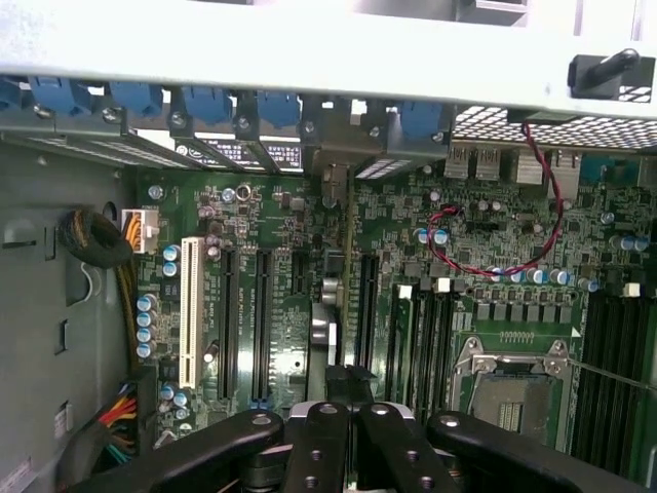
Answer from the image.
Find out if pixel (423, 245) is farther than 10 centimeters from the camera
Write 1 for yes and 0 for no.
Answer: 1
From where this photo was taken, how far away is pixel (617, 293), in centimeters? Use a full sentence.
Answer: From the look of it, pixel (617, 293) is 24.0 centimeters from the camera.
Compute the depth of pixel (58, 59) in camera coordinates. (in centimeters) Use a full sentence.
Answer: From the look of it, pixel (58, 59) is 8.2 centimeters from the camera.
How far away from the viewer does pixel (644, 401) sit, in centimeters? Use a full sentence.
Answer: The z-distance from the camera to pixel (644, 401) is 25.5 centimeters.
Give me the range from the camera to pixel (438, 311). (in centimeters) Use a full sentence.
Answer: The depth at pixel (438, 311) is 24.3 centimeters.
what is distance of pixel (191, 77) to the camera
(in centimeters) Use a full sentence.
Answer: In camera coordinates, pixel (191, 77) has a depth of 8.3 centimeters.
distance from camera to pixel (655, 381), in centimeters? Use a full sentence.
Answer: Pixel (655, 381) has a depth from the camera of 25.5 centimeters.
